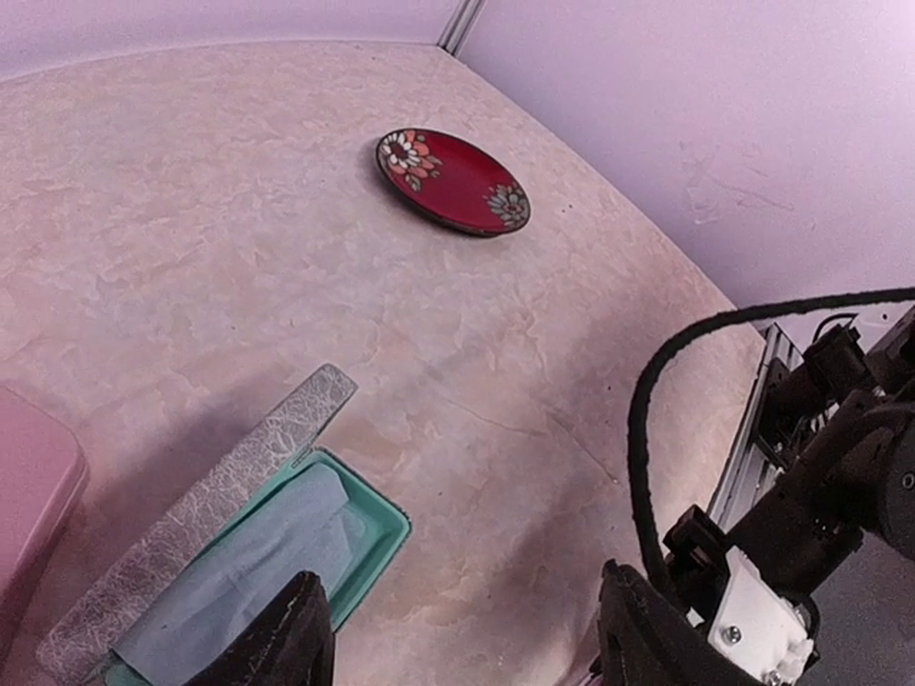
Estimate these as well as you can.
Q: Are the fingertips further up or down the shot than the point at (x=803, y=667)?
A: up
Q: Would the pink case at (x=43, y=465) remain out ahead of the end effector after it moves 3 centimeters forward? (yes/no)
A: yes
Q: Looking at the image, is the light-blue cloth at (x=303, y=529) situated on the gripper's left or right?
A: left
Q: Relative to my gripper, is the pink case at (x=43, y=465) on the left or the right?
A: left
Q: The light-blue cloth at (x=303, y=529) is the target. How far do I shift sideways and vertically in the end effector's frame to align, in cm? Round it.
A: left 7 centimeters; down 8 centimeters
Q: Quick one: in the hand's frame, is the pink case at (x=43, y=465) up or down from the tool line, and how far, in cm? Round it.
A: down 3 centimeters
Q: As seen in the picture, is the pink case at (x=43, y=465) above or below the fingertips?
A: above
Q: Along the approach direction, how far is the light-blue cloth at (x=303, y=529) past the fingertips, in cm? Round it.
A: 9 centimeters
